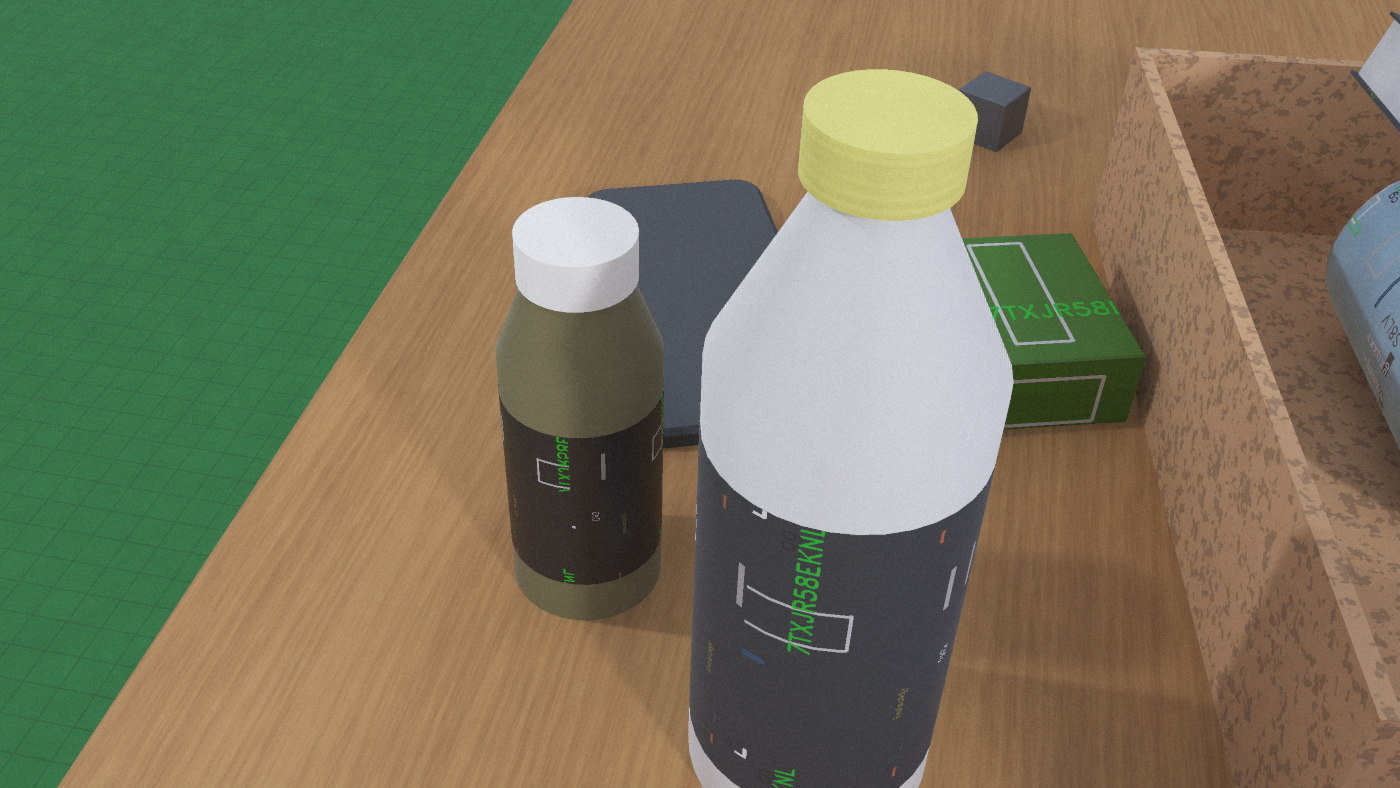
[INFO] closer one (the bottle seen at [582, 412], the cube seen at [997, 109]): bottle
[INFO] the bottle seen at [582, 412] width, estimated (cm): 4.1
